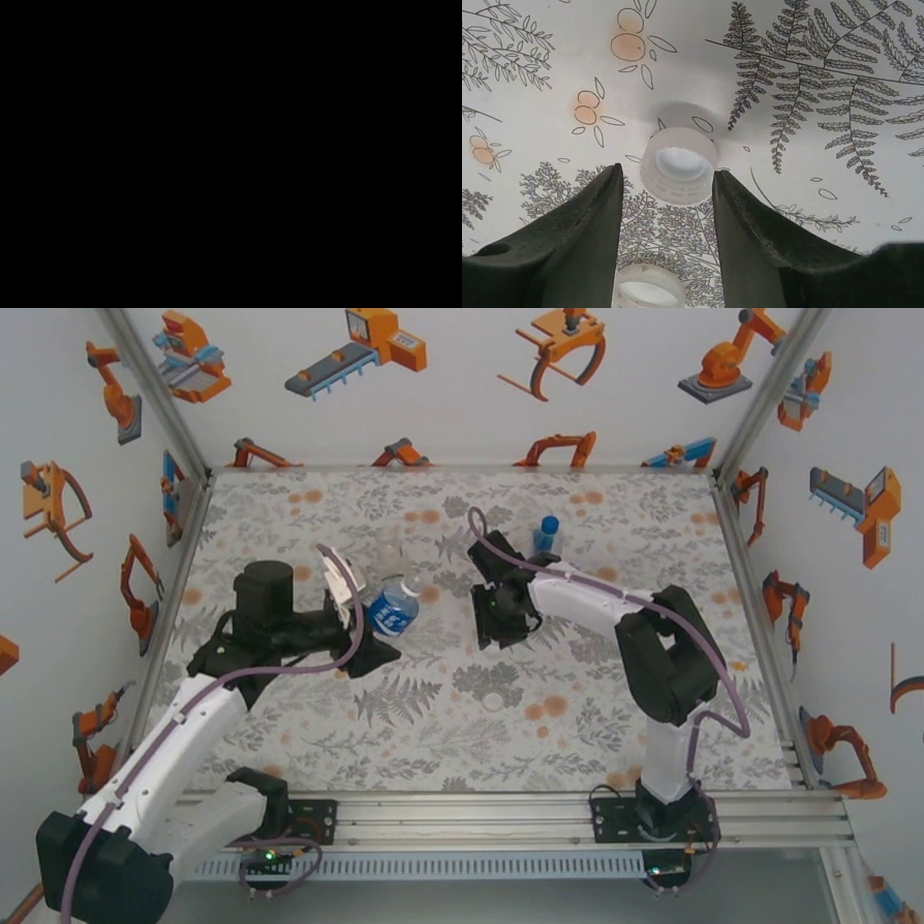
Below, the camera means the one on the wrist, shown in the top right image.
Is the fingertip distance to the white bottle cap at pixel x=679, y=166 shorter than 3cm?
Yes

